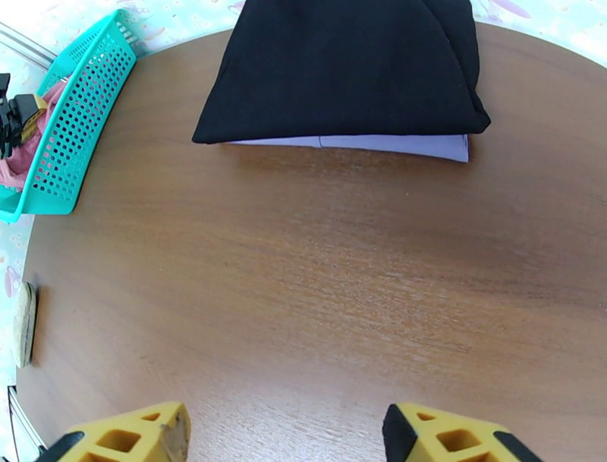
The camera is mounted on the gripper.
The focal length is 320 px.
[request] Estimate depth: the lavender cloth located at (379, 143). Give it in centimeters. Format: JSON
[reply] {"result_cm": 22.0}
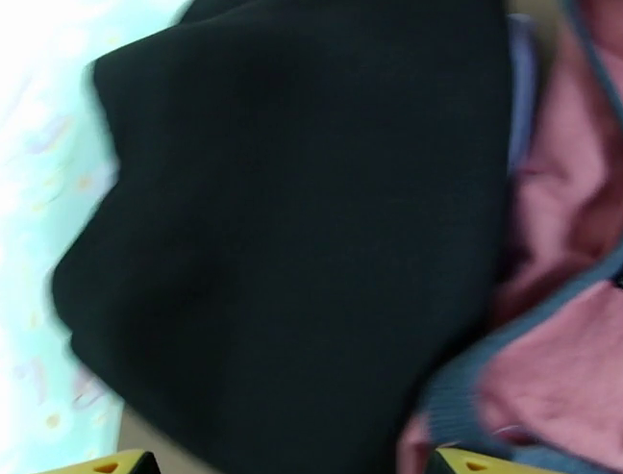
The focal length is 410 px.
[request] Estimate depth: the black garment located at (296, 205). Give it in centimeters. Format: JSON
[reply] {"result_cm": 13.1}
